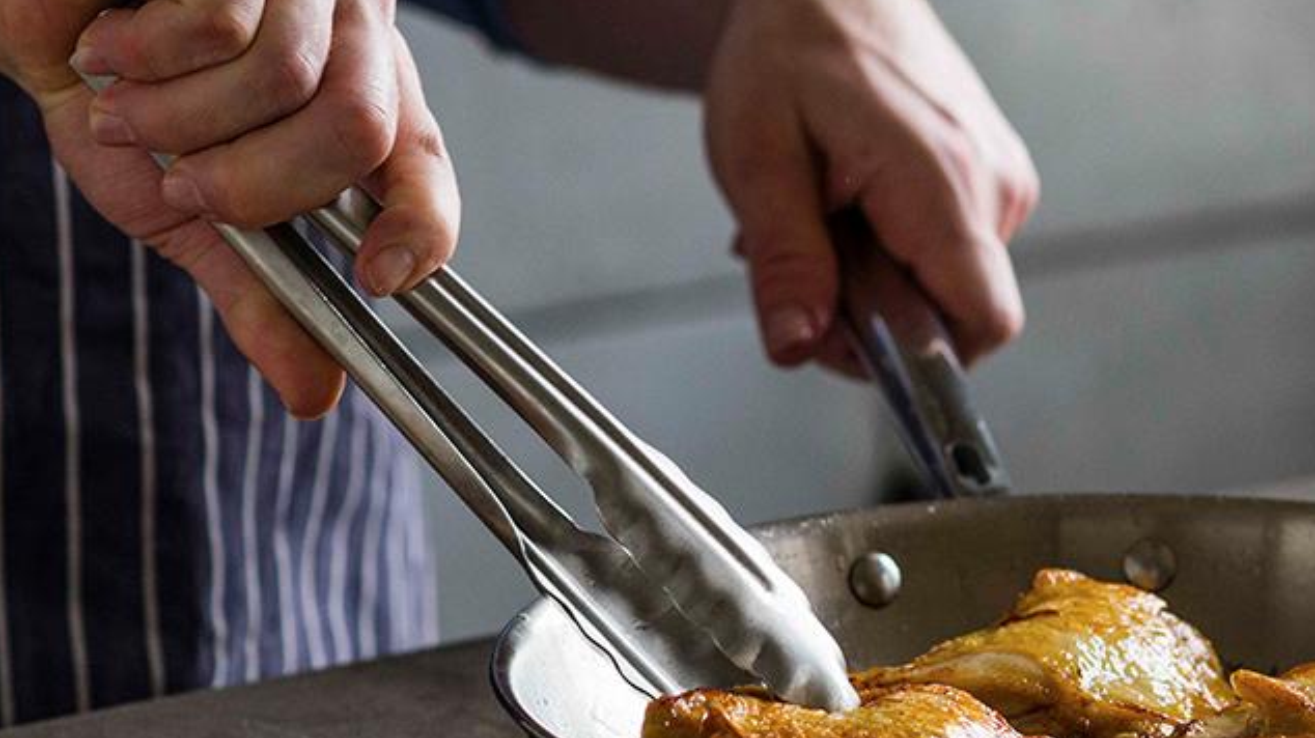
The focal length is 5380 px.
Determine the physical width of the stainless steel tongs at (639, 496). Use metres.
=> 0.04 m
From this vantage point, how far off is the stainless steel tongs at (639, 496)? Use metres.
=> 1.20 m
